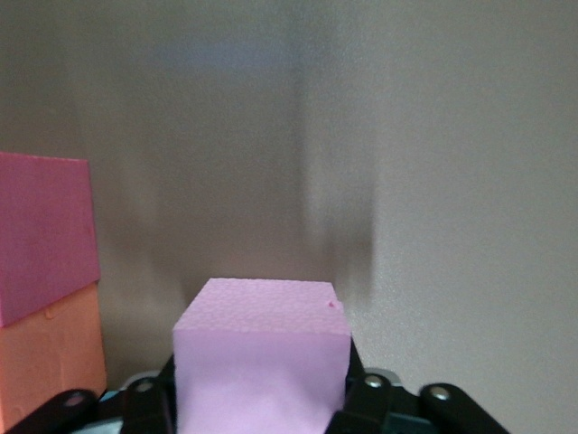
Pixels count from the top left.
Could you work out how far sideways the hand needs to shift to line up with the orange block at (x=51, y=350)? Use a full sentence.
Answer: The lateral move that lines the hand up with the orange block at (x=51, y=350) is 8.7 centimeters to the left.
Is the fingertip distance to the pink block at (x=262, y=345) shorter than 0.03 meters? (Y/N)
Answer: N
